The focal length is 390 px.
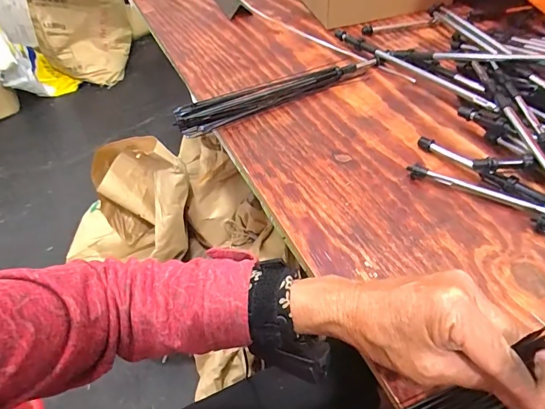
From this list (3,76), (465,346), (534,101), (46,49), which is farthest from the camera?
(46,49)

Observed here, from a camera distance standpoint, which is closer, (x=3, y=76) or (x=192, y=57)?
(x=192, y=57)

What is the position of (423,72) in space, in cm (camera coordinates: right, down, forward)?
(24.4, -21.3, 63.5)

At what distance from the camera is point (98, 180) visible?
0.87 meters

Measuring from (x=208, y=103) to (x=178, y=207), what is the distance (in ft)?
0.96

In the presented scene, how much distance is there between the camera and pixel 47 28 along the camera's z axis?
2293mm

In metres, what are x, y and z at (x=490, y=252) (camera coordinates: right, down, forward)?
(0.224, 0.049, 0.404)

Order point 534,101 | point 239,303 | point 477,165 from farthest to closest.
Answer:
point 534,101
point 477,165
point 239,303

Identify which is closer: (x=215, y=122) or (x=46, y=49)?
(x=215, y=122)

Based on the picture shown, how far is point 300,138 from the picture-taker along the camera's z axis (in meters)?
0.54

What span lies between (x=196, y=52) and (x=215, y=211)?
1.110 ft

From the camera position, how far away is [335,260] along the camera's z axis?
41.0cm

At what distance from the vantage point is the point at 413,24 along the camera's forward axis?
75.9cm

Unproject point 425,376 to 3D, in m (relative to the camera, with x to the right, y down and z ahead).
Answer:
(0.097, 0.109, 0.249)

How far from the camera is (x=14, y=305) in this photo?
0.817 feet

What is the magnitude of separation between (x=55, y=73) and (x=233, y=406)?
2.63m

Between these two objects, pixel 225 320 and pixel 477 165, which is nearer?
pixel 225 320

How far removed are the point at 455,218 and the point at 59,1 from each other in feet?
8.69

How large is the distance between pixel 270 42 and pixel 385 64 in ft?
0.76

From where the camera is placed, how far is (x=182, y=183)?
0.77 m

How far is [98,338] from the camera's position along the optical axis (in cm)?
30.5

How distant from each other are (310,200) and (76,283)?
26.5 centimetres

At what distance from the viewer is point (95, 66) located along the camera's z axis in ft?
7.62
